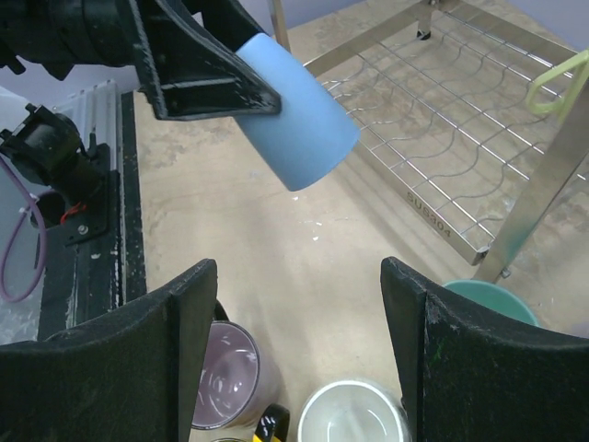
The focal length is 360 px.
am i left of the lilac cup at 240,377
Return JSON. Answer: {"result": false}
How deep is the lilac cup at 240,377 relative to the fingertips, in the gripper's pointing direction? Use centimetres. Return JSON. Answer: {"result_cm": 3}
